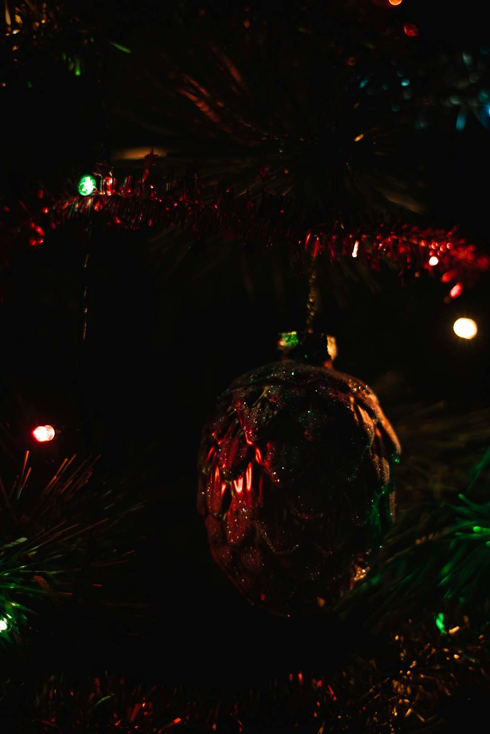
Q: What's the camera's distance to the ornament cap? Measure in cm. Round it.
A: 23 centimetres
Q: Checking: how far is the pine cone ornament from my camera right now? Measure in cm. Round it.
A: 20 centimetres
Q: Need depth of the point at 18,137 from the camera. Measure in cm. Round it.
A: 26 centimetres
Q: How far from the ornament cap at pixel 308,347 is the pine cone ornament at pixel 296,482? Measure in cm. Round it.
A: 5 centimetres
Q: Measure the straight-line distance from the point at 371,196 to the point at 275,560. Measure in cm. Round it.
A: 13 centimetres
